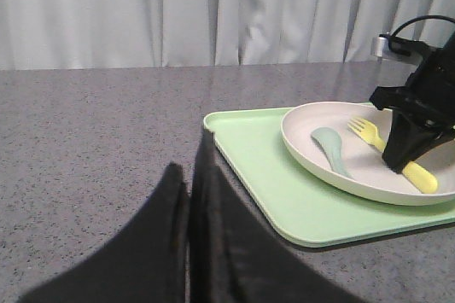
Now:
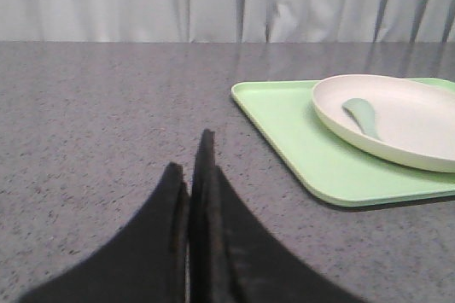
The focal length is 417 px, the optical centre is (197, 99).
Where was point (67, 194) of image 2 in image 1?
[34, 246]
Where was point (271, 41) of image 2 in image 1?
[244, 63]
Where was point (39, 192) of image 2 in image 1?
[5, 245]
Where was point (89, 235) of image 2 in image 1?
hidden
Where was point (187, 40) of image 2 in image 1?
[160, 65]
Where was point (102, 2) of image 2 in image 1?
[74, 29]
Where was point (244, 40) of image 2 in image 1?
[217, 63]
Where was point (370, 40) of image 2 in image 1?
[340, 60]
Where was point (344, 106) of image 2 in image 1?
[312, 135]
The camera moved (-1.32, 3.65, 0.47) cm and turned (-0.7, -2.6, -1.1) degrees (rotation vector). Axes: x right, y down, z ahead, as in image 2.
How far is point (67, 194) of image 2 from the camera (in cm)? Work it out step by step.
Same point in image 1: (34, 246)
Lens distortion: small
Without the rotation = (34, 246) rotated by (0.7, 2.6, 1.1) degrees = (53, 235)
Disparity in y = 235 - 194 = 41 px
Pixels from centre = 235 - 99 = 136 px
Depth = (focal length * move down - pixels from centre * move ahead) / disparity = (417 * 3.65 - 136 * 0.47) / 41 = (1522.05 - 63.92) / 41 = 1458.13 / 41 = 35.6 cm
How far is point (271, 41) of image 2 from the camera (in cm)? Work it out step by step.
Same point in image 1: (244, 63)
Lens distortion: small
Without the rotation = (244, 63) rotated by (0.7, 2.6, 1.1) degrees = (264, 59)
Disparity in y = 59 - 41 = 18 px
Pixels from centre = 59 - 99 = -40 px
Depth = (focal length * move down - pixels from centre * move ahead) / disparity = (417 * 3.65 - (-40) * 0.47) / 18 = (1522.05 - (-18.8)) / 18 = 1540.85 / 18 = 85.6 cm
